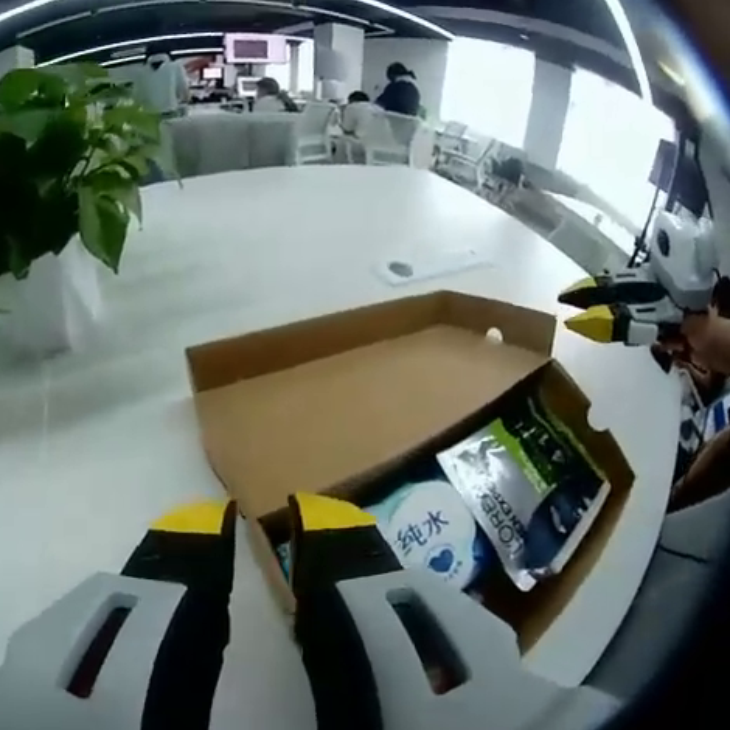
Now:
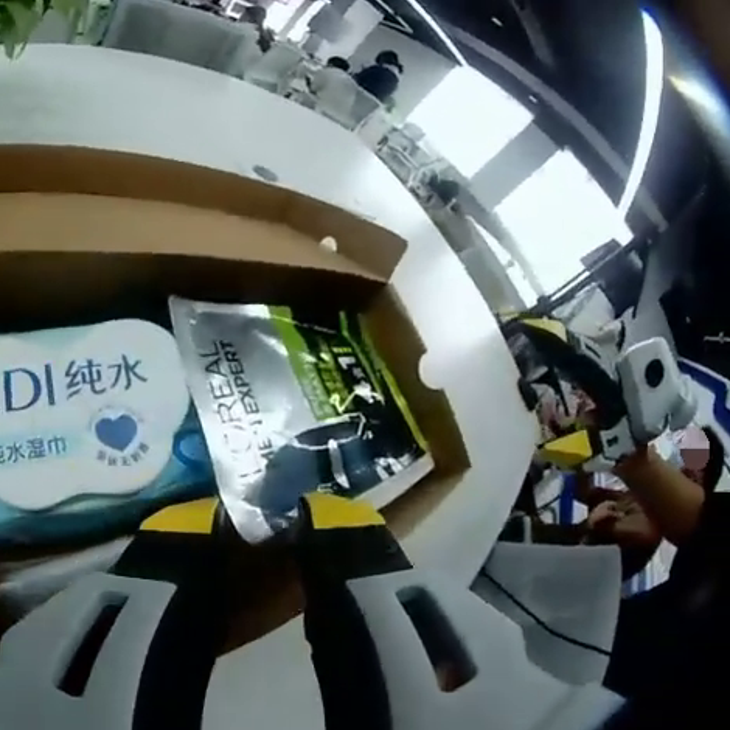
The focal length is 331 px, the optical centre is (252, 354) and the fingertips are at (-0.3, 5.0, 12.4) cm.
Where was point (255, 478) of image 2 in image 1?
[520, 552]
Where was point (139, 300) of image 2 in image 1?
[416, 463]
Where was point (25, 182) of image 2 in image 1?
[234, 374]
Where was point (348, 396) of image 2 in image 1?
[550, 467]
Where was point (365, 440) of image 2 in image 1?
[568, 494]
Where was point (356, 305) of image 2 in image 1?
[535, 384]
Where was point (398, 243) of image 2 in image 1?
[550, 319]
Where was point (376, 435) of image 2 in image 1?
[573, 487]
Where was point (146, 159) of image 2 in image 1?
[331, 318]
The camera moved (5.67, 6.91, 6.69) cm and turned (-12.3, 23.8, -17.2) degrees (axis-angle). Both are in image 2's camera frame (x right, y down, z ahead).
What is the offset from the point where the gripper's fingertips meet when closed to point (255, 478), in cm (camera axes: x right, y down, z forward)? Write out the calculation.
Same point in image 1: (520, 552)
Lens distortion: too large to triangulate
Depth by eye ≈ 12.7 cm
Right of the camera ≈ 0.1 cm
Down from the camera ≈ 5.0 cm
From the fingertips = (right, down, depth) - fingertips = (0.1, 5.0, 12.7) - (-0.3, 5.0, 12.4) = (0.4, 0.0, 0.3) cm
Is that point where the fingertips would close? yes
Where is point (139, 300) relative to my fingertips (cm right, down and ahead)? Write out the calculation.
Same point in image 1: (416, 463)
Lens distortion: too large to triangulate
Depth by eye ≈ 15.3 cm
Right of the camera ≈ -5.5 cm
Down from the camera ≈ -2.6 cm
From the fingertips = (right, down, depth) - fingertips = (-5.5, -2.6, 15.3) - (-0.3, 5.0, 12.4) = (-5.2, -7.6, 2.9) cm
Is that point where the fingertips would close? no
